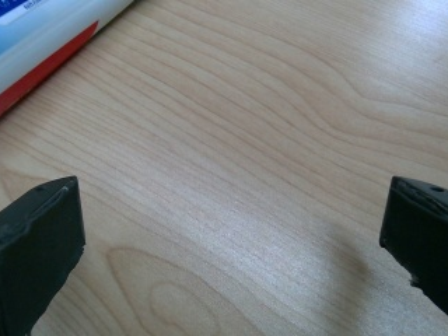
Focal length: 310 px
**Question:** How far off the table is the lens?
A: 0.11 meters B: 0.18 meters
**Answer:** A

